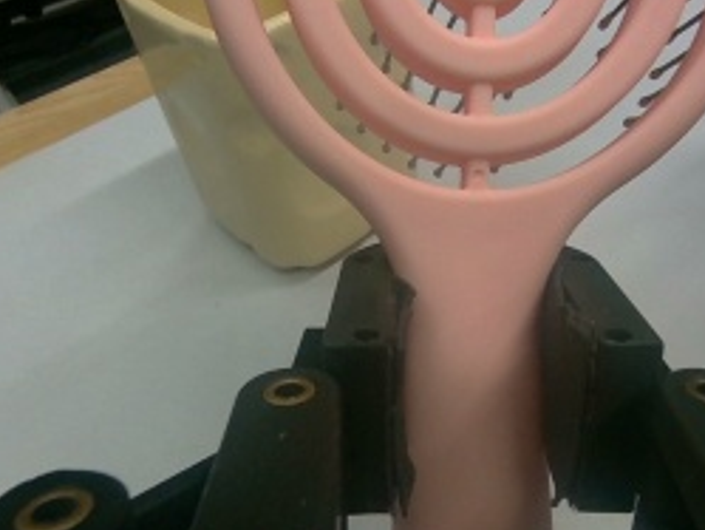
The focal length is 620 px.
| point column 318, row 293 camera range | 0.26 meters |
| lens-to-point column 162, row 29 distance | 0.20 meters |
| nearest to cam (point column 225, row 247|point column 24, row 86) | point column 225, row 247 |
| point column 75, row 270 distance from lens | 0.29 meters |
